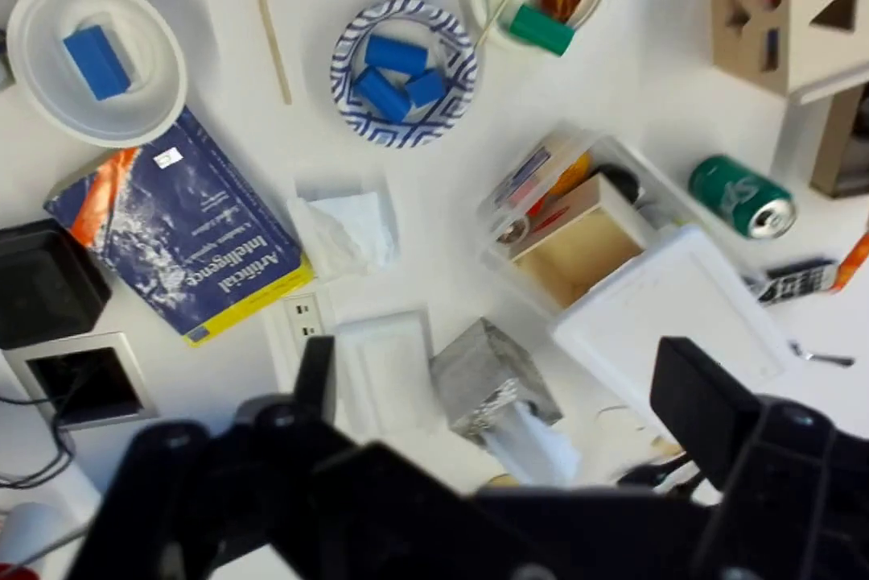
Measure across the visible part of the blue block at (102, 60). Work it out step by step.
Real size ≈ 3.8 cm
Edge pixels: (80, 73), (115, 53)
Apparent size = √((115 - 80)² + (73 - 53)²) = 40 px
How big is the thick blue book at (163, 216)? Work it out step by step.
Real size ≈ 24.0 cm
Edge pixels: (112, 153), (244, 318)
Apparent size = √((244 - 112)² + (318 - 153)²) = 211 px
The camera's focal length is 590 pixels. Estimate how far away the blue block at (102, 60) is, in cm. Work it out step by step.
Distance = focal length × real size / apparent size = 590 × 3.8 / 40 = 56.0 cm
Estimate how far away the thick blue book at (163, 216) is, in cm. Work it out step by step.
Distance = focal length × real size / apparent size = 590 × 24.0 / 211 = 67.1 cm
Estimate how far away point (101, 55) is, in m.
0.56
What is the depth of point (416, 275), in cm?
78.3
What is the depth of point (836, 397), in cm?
102.0
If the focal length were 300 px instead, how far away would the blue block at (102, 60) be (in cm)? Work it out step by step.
Distance = focal length × real size / apparent size = 300 × 3.8 / 40 = 28.5 cm
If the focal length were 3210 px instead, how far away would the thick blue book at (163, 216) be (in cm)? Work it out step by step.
Distance = focal length × real size / apparent size = 3210 × 24.0 / 211 = 365.1 cm
